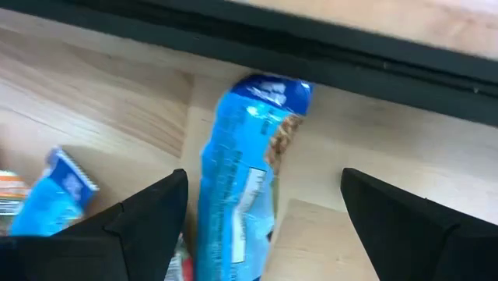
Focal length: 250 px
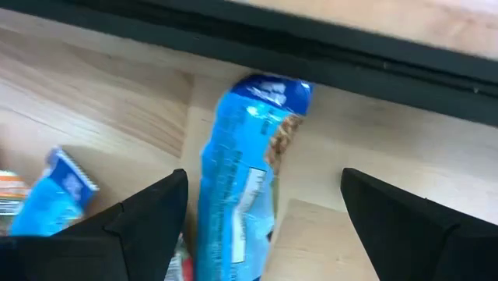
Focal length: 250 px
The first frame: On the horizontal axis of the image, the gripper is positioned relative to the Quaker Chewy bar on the right.
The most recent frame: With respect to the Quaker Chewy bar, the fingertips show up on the right side of the frame.
